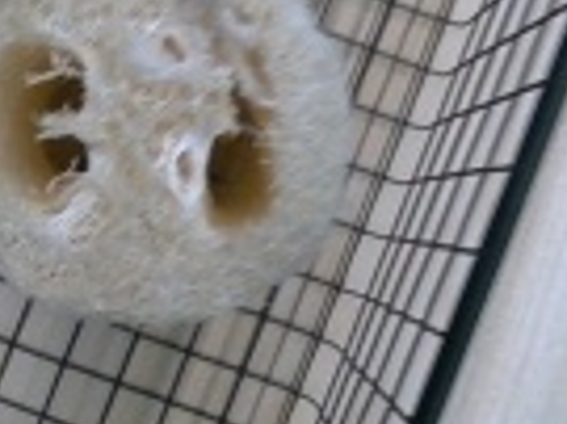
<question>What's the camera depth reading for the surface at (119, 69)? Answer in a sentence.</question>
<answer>The surface at (119, 69) appears at a camera distance of 4.8 inches.</answer>
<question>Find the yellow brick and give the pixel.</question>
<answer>This image doesn't seem to have a yellow brick in it.</answer>
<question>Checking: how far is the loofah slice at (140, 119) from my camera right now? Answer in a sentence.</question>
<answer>Judging by eye, the loofah slice at (140, 119) is 4.9 inches from the camera.</answer>
